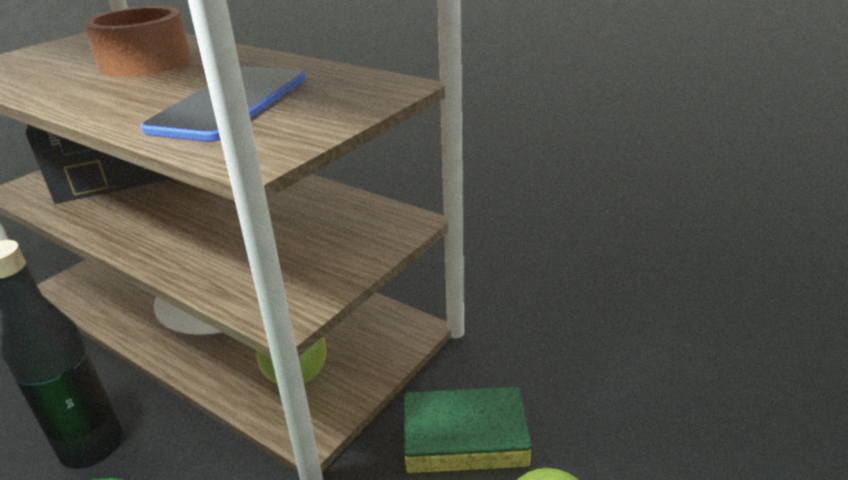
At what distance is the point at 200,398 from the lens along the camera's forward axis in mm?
660

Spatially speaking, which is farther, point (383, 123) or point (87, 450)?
point (87, 450)

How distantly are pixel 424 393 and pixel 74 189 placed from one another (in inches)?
18.26

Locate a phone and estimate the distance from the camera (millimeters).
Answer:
(200, 112), 524 millimeters

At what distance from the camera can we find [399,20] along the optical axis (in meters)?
2.009

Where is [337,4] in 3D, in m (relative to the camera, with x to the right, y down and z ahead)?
(-0.306, -0.833, 2.239)

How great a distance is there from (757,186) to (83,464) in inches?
39.17

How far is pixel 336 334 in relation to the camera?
2.414ft

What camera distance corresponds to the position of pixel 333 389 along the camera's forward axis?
0.663 m

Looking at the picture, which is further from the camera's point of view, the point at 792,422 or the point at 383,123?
the point at 792,422

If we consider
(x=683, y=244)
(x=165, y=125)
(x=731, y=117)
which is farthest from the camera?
(x=731, y=117)

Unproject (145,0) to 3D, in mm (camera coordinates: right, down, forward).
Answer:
(-1072, -922, 2438)

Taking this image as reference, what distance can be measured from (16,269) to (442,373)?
411mm

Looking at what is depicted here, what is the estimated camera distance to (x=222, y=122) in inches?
15.02

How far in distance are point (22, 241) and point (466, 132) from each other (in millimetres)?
777

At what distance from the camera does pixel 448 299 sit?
0.712m

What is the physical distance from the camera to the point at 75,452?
59.3cm

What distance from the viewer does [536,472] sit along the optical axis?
1.655 feet
